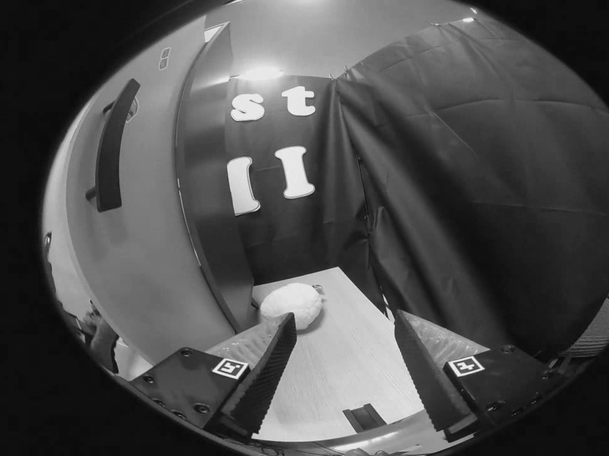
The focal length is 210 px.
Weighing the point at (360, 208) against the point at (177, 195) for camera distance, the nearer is the point at (177, 195).
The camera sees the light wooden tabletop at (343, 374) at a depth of 32 cm.
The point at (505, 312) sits 34 cm from the camera.
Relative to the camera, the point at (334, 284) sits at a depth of 76 cm.
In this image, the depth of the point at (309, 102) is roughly 102 cm.
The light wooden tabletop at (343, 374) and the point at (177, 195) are 51 cm apart.
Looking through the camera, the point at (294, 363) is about 38 cm away.
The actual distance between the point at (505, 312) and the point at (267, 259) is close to 102 cm.
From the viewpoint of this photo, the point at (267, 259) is 97 cm away.
